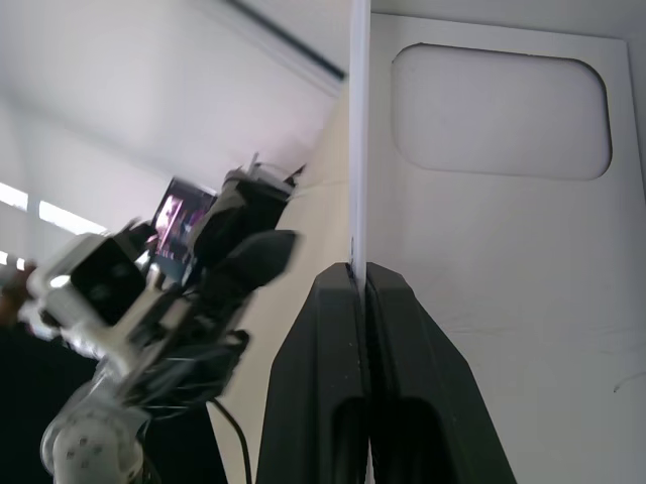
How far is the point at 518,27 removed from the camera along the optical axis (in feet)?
0.530

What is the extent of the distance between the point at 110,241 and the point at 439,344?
20.2 cm

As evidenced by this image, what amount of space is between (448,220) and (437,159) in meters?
0.024

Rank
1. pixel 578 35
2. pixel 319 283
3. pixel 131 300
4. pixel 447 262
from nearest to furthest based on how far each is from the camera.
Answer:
pixel 319 283, pixel 447 262, pixel 578 35, pixel 131 300

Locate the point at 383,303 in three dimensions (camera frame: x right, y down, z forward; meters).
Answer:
(0.012, 0.011, 0.073)

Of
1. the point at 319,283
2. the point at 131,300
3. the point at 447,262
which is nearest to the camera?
the point at 319,283

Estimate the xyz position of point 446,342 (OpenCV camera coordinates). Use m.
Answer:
(0.022, 0.017, 0.067)

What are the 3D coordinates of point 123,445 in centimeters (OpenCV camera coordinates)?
(-13.9, 14.6, 28.2)

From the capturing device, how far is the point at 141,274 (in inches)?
8.92

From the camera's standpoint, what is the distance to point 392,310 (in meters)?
0.072

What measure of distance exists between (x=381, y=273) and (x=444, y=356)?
0.075ft

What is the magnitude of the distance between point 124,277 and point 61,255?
34 mm

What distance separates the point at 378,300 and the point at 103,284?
186 millimetres

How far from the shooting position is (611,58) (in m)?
0.167

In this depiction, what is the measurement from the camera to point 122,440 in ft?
0.921

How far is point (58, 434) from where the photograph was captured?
0.272 meters

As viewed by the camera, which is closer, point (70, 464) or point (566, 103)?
point (566, 103)

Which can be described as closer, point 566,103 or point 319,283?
point 319,283

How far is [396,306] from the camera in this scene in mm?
73

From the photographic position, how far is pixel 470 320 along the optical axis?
120 millimetres

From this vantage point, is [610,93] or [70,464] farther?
[70,464]

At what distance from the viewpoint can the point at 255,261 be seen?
224mm

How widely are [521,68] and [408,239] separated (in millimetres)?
92
